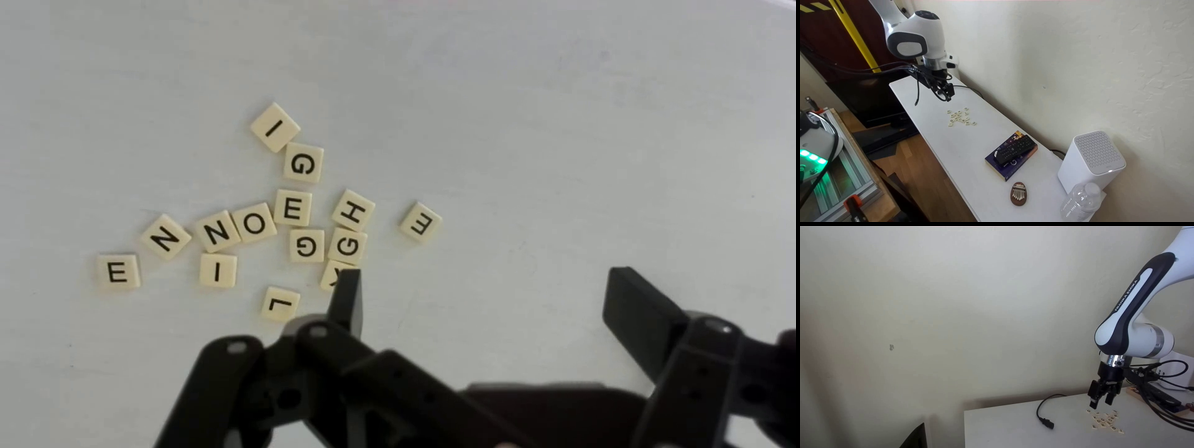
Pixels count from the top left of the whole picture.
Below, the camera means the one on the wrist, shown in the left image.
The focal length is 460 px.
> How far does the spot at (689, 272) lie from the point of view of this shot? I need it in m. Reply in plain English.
In camera coordinates, the spot at (689, 272) has a depth of 0.303 m.
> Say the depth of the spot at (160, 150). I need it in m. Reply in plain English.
The spot at (160, 150) is at a depth of 0.227 m.
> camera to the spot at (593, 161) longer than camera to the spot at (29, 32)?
yes
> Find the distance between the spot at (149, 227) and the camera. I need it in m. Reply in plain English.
Seen from the camera, the spot at (149, 227) lies at a depth of 0.234 m.
